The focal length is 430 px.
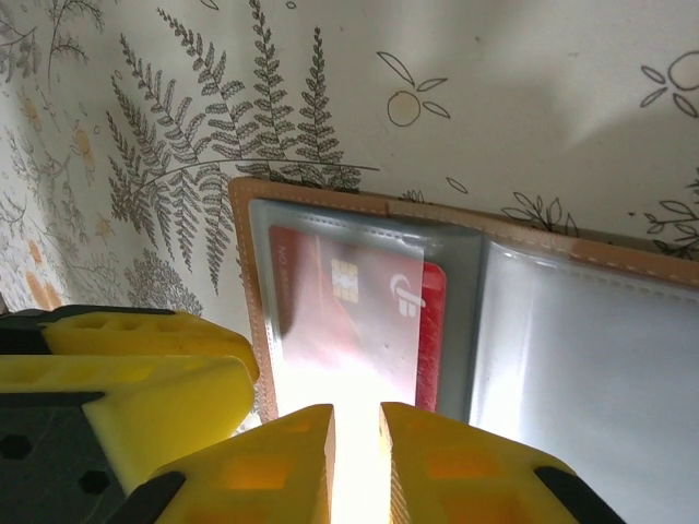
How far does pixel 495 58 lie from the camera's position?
8.2 cm

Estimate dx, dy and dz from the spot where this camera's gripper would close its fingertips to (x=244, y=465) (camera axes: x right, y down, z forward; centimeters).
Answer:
(-1.9, -0.2, -2.3)

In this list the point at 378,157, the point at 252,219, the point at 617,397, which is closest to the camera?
the point at 617,397

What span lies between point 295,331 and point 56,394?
0.206 feet

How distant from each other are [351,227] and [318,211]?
13mm

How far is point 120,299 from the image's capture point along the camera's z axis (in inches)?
9.71

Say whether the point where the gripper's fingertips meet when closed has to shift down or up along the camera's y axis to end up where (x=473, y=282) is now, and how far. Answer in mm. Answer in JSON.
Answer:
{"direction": "up", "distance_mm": 31}

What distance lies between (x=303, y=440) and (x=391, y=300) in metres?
0.04

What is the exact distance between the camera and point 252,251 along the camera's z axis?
0.476 ft

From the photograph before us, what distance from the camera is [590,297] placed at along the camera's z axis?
0.250ft

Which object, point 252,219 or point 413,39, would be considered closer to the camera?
point 413,39

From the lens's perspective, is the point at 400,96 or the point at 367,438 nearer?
the point at 400,96

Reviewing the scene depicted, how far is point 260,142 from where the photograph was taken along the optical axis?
0.426 feet

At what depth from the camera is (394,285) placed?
0.326 feet

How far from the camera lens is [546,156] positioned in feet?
0.27

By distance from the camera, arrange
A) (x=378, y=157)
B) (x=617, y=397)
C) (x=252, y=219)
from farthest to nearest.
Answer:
1. (x=252, y=219)
2. (x=378, y=157)
3. (x=617, y=397)

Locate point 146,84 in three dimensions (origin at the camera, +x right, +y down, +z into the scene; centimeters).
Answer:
(-7.6, -6.6, 15.6)

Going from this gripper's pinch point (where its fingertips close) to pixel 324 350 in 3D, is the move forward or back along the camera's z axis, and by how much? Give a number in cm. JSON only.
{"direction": "forward", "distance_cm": 3.4}

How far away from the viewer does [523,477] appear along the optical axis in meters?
0.06

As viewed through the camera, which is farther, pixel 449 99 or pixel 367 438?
pixel 367 438

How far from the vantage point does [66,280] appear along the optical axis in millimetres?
299

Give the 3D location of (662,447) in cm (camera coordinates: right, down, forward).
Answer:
(5.6, 3.4, 7.6)

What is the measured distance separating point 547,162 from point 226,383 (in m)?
0.09

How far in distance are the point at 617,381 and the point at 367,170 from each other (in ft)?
0.23

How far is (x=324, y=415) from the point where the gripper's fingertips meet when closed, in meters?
0.01

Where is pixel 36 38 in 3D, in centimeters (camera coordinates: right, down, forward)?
(-14.9, -10.5, 19.8)
